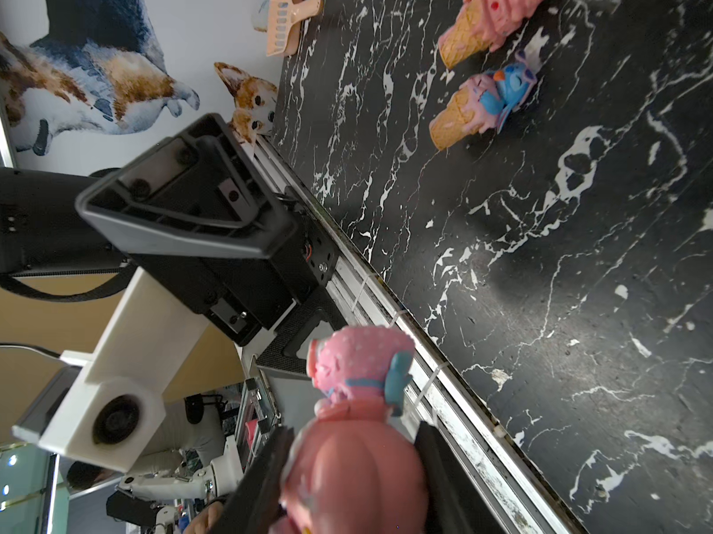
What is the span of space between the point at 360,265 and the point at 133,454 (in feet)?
0.94

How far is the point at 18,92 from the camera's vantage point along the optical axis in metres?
0.46

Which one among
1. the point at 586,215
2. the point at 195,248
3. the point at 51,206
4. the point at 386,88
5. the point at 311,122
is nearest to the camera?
the point at 195,248

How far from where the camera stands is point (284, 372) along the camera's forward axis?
18.5 cm

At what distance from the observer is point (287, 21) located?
47.8 cm

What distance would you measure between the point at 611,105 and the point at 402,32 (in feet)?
0.71

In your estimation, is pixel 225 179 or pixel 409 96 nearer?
pixel 225 179

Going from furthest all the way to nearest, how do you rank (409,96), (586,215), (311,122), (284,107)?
(284,107), (311,122), (409,96), (586,215)

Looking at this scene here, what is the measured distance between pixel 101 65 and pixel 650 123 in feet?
2.31

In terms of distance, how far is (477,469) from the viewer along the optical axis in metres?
0.27

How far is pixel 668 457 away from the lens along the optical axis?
0.545 feet

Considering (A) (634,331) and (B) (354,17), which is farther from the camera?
(B) (354,17)

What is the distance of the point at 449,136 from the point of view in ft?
0.78

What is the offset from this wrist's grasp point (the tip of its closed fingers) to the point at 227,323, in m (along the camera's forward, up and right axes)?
(0.072, 0.022, -0.073)

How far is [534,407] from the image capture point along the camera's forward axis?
0.22m

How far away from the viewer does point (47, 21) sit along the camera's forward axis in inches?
17.25

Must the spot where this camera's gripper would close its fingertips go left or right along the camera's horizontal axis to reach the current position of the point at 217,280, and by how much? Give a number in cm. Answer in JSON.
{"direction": "left", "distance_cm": 7.3}

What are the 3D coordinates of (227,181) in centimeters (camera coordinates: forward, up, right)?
(12.4, 3.3, -5.4)

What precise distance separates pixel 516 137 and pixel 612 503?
0.24 meters

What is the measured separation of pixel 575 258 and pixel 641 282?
35 millimetres

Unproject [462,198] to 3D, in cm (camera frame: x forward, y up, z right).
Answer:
(26.5, 5.7, 9.4)

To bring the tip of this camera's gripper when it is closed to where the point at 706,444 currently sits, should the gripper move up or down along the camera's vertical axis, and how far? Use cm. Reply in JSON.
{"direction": "down", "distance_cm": 3.5}

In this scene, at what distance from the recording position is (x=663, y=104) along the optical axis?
0.534 ft

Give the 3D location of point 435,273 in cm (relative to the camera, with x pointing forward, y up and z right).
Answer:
(29.3, -0.6, 7.7)

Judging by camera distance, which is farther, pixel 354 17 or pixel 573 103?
pixel 354 17

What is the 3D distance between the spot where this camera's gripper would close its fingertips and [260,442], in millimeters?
643

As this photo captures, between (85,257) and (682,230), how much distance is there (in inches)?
13.00
